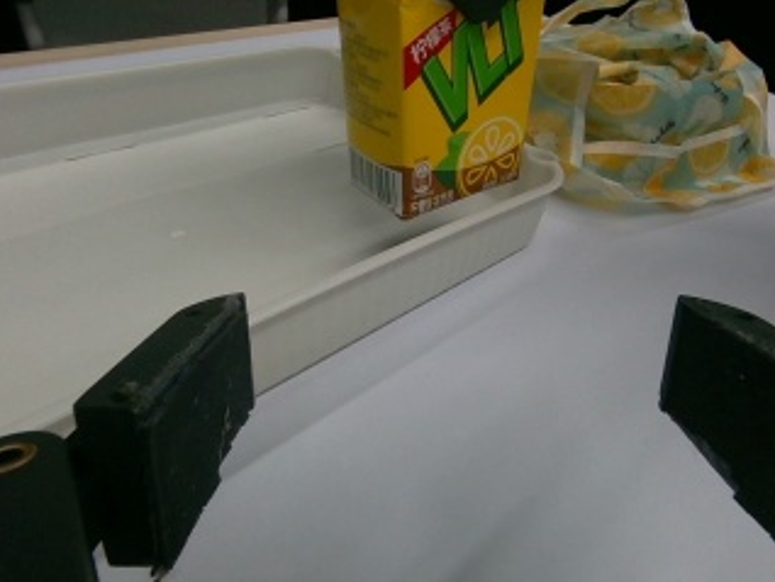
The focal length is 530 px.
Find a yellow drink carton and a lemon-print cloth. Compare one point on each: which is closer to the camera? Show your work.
Yellow drink carton: pixel (439, 66), depth ≈ 18.8 cm
Lemon-print cloth: pixel (649, 93), depth ≈ 30.6 cm
Depths: 18.8 < 30.6
Closer: yellow drink carton
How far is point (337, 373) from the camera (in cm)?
19.8
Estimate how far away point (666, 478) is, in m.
0.180
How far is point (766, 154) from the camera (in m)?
0.374
